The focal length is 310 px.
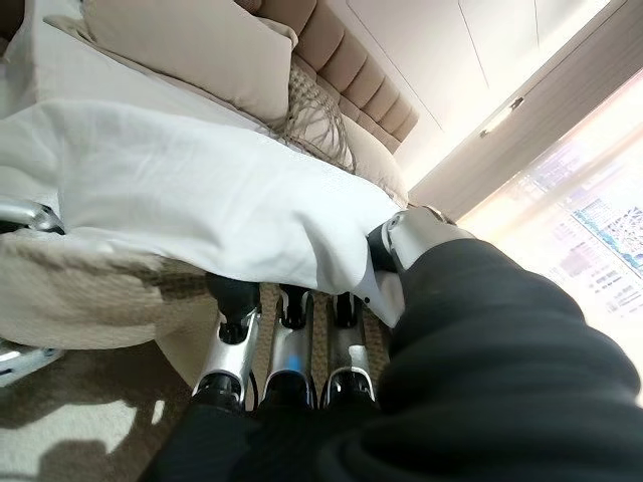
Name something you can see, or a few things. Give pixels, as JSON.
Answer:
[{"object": "padded headboard", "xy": [346, 76]}, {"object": "white duvet", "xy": [202, 190]}]

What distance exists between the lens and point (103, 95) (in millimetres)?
562
